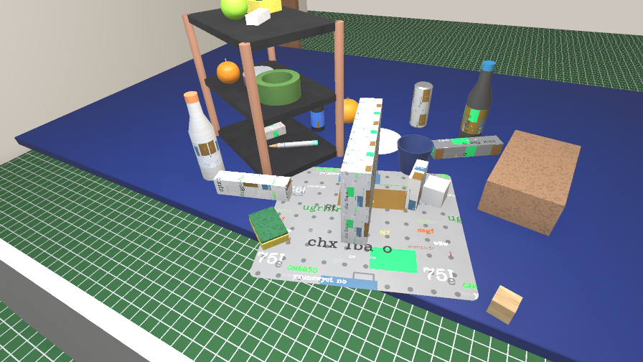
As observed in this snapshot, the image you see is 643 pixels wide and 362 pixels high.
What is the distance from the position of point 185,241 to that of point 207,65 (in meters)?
0.848

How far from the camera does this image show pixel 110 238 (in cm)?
164.1

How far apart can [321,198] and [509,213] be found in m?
0.418

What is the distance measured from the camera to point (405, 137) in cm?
88.2

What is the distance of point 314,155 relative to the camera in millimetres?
935

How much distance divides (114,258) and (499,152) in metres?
1.625

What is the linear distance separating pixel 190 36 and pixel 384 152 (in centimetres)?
60.4

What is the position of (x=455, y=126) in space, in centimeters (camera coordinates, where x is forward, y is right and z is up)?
(106.0, 42.2, 17.1)

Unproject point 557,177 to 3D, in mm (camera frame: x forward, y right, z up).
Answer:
(713, 501, 8)

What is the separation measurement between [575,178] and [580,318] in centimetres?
41.9

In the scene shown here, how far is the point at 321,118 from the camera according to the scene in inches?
41.22

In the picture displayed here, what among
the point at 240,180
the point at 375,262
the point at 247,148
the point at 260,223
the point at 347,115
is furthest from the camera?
the point at 347,115

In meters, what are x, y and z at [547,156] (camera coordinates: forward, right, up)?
(0.772, 0.520, 0.057)

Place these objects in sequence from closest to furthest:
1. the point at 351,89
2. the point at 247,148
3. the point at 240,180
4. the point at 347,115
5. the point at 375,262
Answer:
the point at 375,262
the point at 240,180
the point at 247,148
the point at 347,115
the point at 351,89

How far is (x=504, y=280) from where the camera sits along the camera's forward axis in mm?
621

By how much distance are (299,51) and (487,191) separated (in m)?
1.281

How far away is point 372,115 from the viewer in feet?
2.445

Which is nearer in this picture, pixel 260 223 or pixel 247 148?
pixel 260 223

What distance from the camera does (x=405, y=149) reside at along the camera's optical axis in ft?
2.945

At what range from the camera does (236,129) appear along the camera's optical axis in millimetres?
1067

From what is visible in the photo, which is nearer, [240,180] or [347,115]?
[240,180]

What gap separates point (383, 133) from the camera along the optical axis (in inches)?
40.38

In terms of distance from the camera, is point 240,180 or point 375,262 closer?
point 375,262
